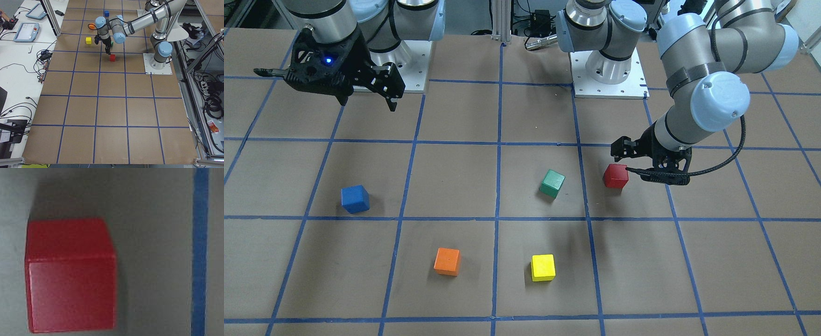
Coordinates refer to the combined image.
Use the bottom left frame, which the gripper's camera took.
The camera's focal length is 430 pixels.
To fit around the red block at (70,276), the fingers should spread 1.9 inches.
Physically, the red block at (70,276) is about 2.6 inches in length.
